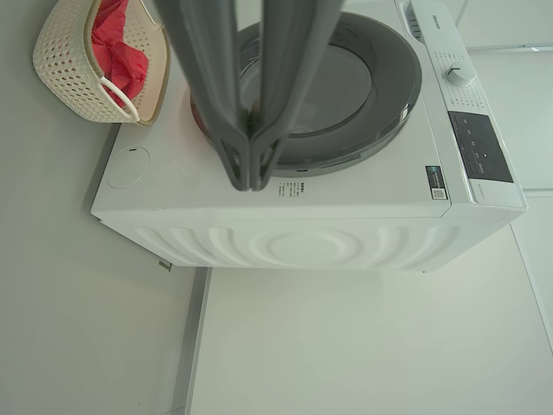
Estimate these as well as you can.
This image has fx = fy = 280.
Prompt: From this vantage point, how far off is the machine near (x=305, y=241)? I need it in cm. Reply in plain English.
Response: It's about 65.1 cm away.

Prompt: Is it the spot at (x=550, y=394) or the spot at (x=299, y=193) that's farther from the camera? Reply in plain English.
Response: the spot at (x=550, y=394)

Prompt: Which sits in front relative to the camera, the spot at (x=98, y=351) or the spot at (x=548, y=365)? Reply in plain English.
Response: Looks like the spot at (x=98, y=351).

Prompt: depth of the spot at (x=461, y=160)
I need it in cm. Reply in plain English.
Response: The depth is 53.0 cm.

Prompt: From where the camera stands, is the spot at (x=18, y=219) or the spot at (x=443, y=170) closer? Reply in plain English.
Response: The spot at (x=18, y=219), I think.

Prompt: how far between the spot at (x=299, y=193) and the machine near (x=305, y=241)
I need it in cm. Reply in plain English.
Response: Around 16.7 cm.

